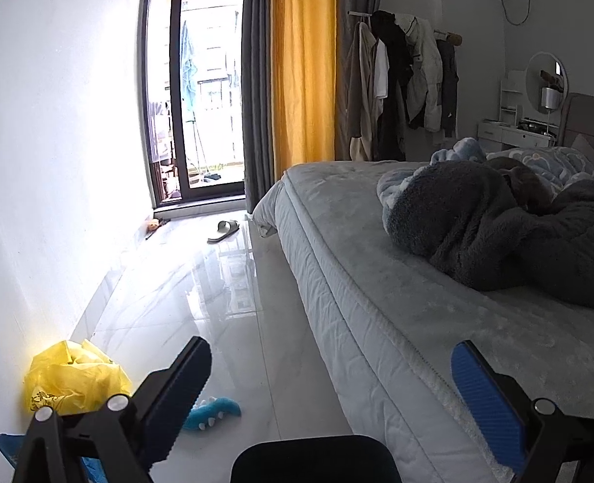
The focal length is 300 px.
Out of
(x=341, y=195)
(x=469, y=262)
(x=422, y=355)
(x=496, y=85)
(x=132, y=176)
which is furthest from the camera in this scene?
(x=496, y=85)

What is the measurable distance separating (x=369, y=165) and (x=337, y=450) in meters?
1.089

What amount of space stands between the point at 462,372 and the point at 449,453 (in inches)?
7.99

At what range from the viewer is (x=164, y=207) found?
2088 millimetres

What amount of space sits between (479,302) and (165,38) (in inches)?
95.75

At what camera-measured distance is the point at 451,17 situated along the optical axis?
5.666ft

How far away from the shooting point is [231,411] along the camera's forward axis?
67.8 cm

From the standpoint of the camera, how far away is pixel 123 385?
0.678m

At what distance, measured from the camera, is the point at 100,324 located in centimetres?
102.1

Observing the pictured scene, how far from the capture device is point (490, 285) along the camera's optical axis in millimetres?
373

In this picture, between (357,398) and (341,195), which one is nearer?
(357,398)

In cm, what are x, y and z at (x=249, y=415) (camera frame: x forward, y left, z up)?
(67.8, 13.2, -44.2)

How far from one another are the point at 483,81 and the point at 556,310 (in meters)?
2.553

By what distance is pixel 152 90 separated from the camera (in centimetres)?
184.2

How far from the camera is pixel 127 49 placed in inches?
57.34

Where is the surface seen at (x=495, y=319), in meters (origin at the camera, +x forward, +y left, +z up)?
(0.309, -0.247, -0.097)

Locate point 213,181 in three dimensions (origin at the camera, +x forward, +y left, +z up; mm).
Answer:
(2288, 662, 470)

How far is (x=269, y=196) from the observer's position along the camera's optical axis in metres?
1.300

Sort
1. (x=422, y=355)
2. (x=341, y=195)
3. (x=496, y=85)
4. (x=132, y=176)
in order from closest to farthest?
(x=422, y=355)
(x=341, y=195)
(x=132, y=176)
(x=496, y=85)

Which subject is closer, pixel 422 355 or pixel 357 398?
pixel 422 355

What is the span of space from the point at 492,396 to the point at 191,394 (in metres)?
0.099

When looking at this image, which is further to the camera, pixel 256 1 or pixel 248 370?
pixel 256 1

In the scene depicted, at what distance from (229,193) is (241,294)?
4.184 feet
